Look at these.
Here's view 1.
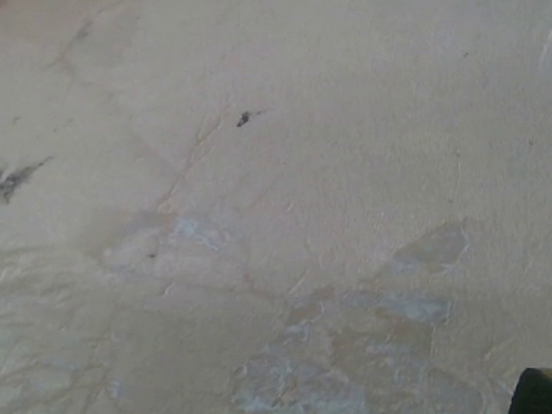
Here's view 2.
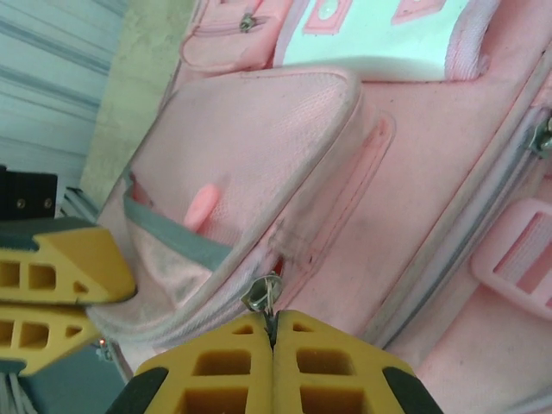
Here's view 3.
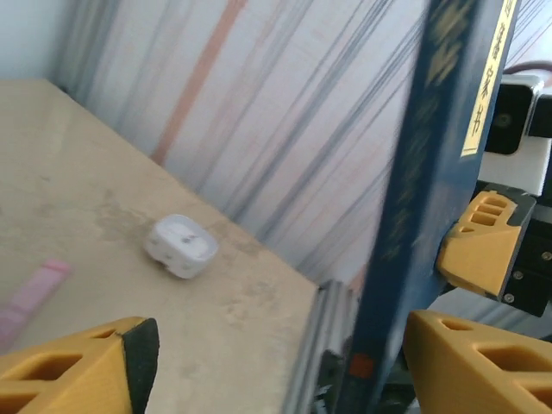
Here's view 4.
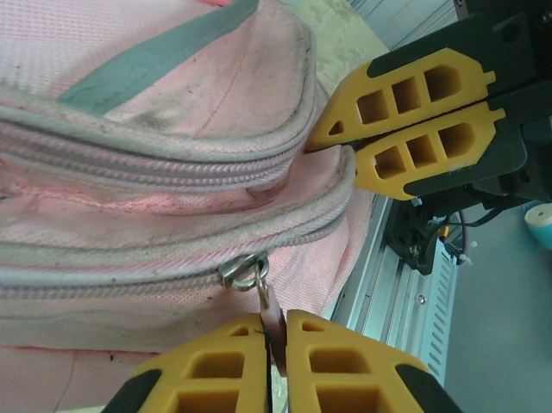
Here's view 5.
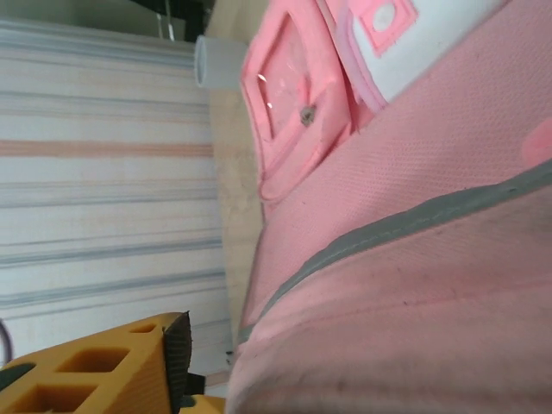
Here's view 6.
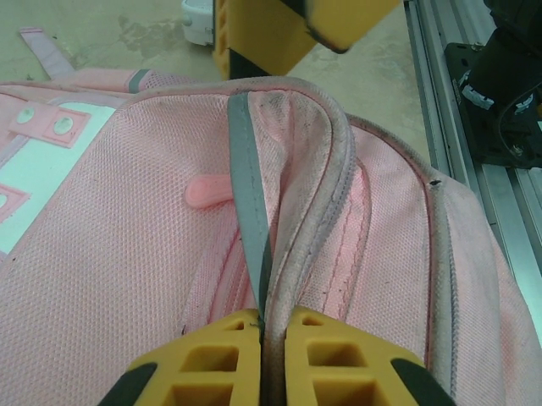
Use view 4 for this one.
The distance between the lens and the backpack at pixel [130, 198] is 9.5 cm.
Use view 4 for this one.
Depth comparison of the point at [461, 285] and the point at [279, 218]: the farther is the point at [461, 285].
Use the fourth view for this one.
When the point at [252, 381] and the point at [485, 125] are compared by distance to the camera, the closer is the point at [252, 381].
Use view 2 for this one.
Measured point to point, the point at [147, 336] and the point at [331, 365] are 7.8 cm apart.
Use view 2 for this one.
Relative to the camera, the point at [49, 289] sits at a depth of 12.4 cm.
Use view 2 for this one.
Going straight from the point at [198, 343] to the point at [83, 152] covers 71.9 cm.
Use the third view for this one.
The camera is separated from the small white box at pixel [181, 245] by 47.5 cm.
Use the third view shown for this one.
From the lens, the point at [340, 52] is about 58.5 cm away.
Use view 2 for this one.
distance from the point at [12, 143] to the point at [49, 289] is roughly 62.7 cm
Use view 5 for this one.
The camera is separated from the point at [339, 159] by 17.9 cm.
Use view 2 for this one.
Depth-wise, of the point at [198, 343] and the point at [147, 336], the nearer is the point at [198, 343].
